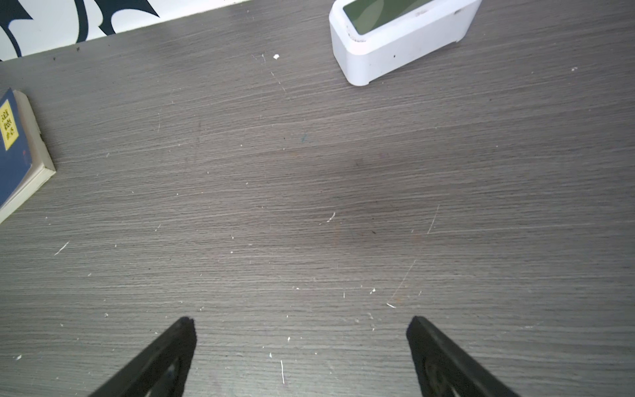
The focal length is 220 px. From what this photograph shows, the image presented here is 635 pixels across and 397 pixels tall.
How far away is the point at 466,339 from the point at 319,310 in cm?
11.9

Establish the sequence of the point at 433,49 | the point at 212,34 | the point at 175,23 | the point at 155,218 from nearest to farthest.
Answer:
the point at 433,49 < the point at 155,218 < the point at 212,34 < the point at 175,23

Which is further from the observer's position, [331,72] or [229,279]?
[331,72]

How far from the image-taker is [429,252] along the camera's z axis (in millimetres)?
198

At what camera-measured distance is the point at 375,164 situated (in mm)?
228

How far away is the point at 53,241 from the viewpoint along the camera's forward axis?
290 millimetres

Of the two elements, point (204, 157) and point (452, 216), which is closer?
point (452, 216)

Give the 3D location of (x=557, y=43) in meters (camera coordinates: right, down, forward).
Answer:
(0.252, -0.146, 0.221)

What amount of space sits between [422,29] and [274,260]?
0.25 m

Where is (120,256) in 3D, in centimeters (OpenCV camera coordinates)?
(-21.5, 6.1, 26.2)

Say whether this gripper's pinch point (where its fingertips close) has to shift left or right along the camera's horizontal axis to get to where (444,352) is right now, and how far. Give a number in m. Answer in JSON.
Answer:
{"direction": "right", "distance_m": 0.050}

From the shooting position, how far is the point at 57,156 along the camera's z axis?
0.33 metres

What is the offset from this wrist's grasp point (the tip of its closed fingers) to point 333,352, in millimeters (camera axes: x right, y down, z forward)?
(27, 73, 99)

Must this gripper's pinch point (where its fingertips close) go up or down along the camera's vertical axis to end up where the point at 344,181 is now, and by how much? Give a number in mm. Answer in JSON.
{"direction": "up", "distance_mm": 70}

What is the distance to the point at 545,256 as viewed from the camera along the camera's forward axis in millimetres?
180

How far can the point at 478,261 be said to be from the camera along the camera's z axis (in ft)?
0.62

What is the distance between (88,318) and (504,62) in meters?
0.52

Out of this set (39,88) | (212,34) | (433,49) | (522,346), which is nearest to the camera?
(522,346)

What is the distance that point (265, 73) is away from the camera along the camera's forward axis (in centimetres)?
28.8

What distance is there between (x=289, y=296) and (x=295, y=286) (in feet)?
0.03

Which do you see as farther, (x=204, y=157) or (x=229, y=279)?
(x=204, y=157)

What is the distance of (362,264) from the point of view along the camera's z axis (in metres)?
0.21

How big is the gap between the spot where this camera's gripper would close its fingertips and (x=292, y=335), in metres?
0.13

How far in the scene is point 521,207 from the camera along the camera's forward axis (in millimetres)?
192

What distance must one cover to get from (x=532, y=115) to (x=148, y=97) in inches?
18.01

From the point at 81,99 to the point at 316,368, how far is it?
48.7 cm

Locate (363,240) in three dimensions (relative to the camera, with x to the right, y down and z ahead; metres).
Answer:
(0.057, 0.035, 0.212)
